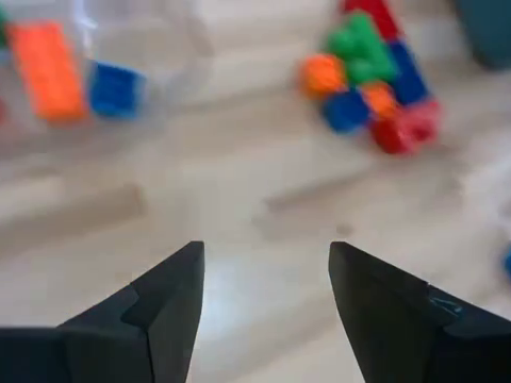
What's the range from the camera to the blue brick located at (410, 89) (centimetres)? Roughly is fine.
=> Approx. 33 centimetres
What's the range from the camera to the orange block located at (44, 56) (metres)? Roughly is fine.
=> Approx. 0.23 metres
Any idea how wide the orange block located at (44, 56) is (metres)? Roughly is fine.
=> Approx. 0.03 metres
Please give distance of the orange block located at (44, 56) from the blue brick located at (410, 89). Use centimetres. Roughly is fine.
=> Approx. 31 centimetres
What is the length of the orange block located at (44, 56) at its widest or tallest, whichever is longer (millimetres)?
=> Approx. 68 millimetres
